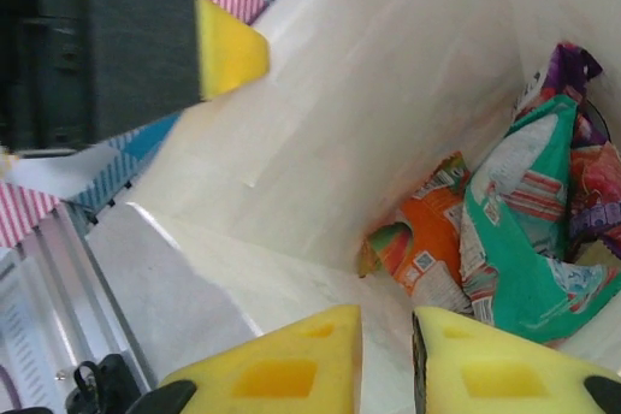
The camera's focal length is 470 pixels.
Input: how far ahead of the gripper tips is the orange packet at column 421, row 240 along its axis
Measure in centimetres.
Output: In the gripper's forward direction, the gap from the tips to the orange packet at column 421, row 240 measures 20.7 centimetres.
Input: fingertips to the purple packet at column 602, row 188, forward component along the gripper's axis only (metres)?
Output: The along-axis distance from the fingertips to the purple packet at column 602, row 188 works out to 0.162 metres.
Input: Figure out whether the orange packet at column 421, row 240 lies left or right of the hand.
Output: Relative to my fingers, the orange packet at column 421, row 240 is on my right.
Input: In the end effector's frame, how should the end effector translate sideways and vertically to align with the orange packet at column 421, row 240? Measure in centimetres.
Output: The in-plane displacement from the gripper axis to the orange packet at column 421, row 240 amounts to 2.8 centimetres to the right and 13.2 centimetres down.
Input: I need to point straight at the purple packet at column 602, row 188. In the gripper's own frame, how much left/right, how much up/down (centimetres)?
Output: The in-plane displacement from the gripper axis to the purple packet at column 602, row 188 amounts to 12.3 centimetres to the right and 6.3 centimetres down.
